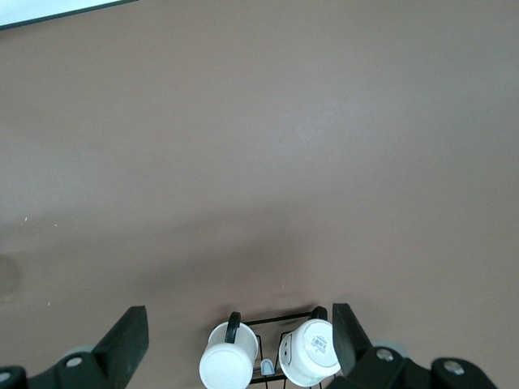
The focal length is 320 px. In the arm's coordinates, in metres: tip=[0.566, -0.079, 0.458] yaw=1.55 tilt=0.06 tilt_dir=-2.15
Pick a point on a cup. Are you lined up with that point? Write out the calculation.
Cup: at (229, 356)
Where the gripper would land: (266, 207)
Offset right in the image ≈ -0.056 m
Offset up in the image ≈ -0.222 m
Image right, in the arm's axes = (cos(yaw), sin(yaw)) = (cos(1.55), sin(1.55)) = (0.021, 1.000)
Image up, in the arm's axes = (-sin(yaw), cos(yaw)) = (-1.000, 0.021)
Move = offset right * image right + offset up * image up = -0.056 * (0.021, 1.000) + (-0.222) * (-1.000, 0.021) = (0.221, -0.061) m
Target = tip + move = (0.566, -0.079) + (0.221, -0.061) = (0.787, -0.140) m
Length of the move = sqrt(0.221^2 + (-0.061)^2) = 0.229 m
Lined up (within 0.02 m)? 0.229 >= 0.02, so no
